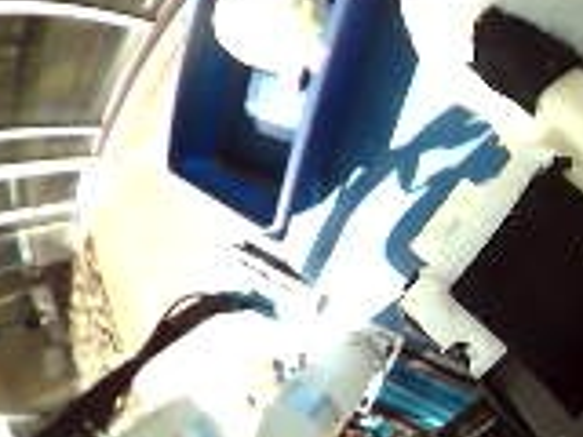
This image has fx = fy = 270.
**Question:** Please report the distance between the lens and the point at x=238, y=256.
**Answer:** About 54.8 cm.

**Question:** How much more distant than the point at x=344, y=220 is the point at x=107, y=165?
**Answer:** About 217.4 cm.

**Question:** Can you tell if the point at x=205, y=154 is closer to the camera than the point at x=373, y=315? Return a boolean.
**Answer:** False

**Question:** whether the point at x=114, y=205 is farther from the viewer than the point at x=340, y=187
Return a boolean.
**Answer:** True

